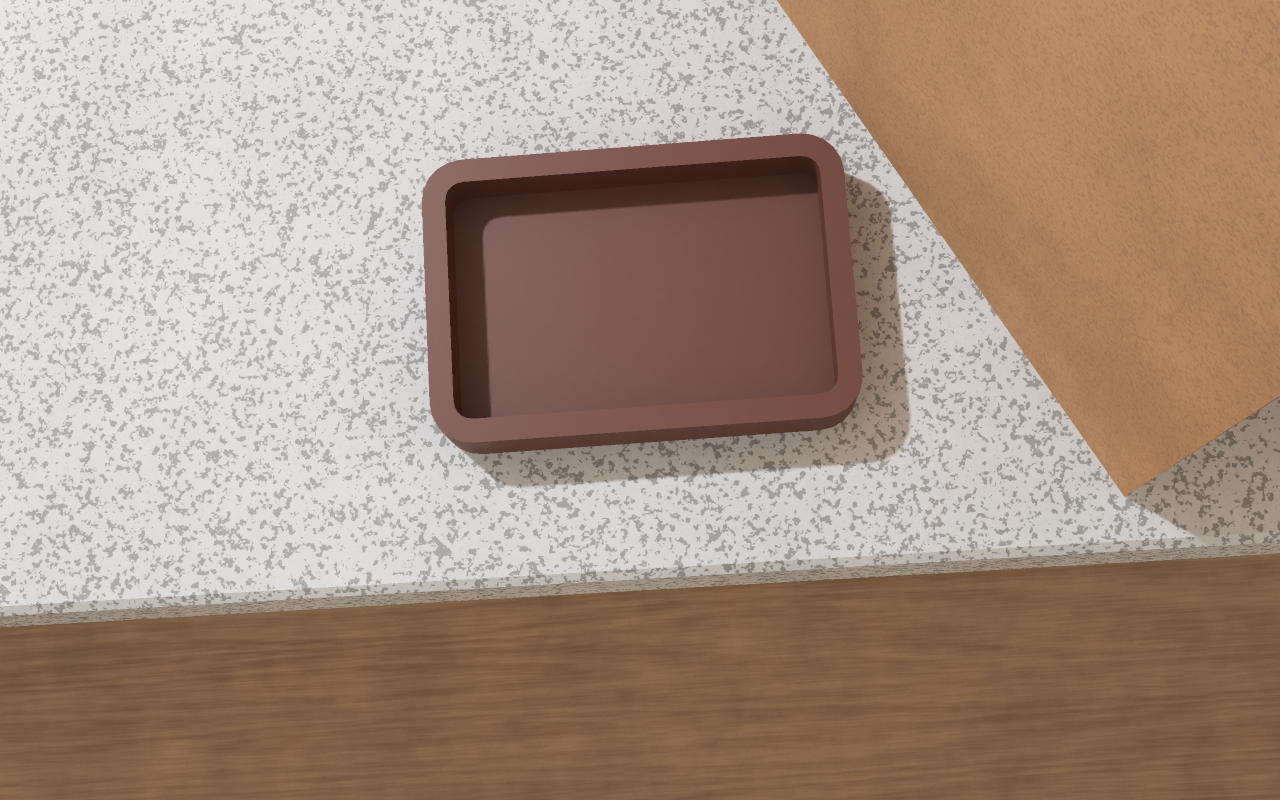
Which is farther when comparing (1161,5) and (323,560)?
(323,560)

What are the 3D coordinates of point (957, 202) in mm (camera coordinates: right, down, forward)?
(67, -42, 366)

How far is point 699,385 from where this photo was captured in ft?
1.26

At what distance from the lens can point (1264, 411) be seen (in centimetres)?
37.9

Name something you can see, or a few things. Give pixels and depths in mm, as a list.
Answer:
- tray [640,294]: 389 mm

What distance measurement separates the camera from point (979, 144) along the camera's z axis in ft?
1.09

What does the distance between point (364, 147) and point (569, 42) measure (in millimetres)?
54

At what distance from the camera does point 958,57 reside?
316 millimetres

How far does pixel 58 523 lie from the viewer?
38.8 centimetres

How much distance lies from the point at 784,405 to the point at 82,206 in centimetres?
17.0

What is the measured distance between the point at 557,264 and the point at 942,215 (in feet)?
0.28

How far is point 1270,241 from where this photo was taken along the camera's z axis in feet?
0.80

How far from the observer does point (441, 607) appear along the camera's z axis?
114.3cm

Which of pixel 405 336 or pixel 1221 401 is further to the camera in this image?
pixel 405 336

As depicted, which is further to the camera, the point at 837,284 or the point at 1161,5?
the point at 837,284

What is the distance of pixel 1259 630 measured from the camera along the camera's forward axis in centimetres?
111.3

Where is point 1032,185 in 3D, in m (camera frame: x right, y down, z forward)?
(0.072, -0.039, 0.319)

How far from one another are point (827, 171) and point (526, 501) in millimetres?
98
